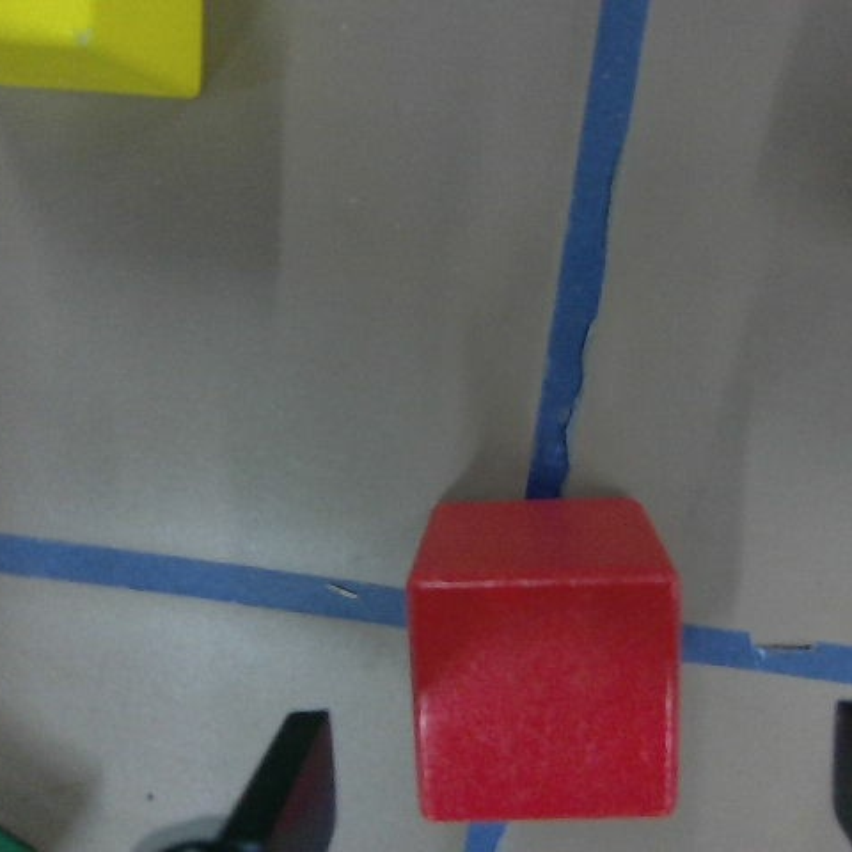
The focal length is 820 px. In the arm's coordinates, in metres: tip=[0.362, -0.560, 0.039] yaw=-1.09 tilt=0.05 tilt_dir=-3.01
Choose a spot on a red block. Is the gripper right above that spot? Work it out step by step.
Red block: pixel (545, 620)
Spot straight below the gripper: (579, 729)
Error right in the image ~ -0.007 m
Error up in the image ~ 0.026 m
Image right, in the arm's axes = (cos(yaw), sin(yaw)) = (cos(-1.09), sin(-1.09)) = (0.462, -0.887)
Image up, in the arm's axes = (-sin(yaw), cos(yaw)) = (0.887, 0.462)
Move = error right * image right + error up * image up = -0.007 * (0.462, -0.887) + 0.026 * (0.887, 0.462) = (0.020, 0.018) m
New position = tip + move = (0.362, -0.560) + (0.020, 0.018) = (0.382, -0.542) m
Length of the move = sqrt(0.020**2 + 0.018**2) = 0.027 m
Lined up (within 0.02 m)? 0.027 >= 0.02, so no
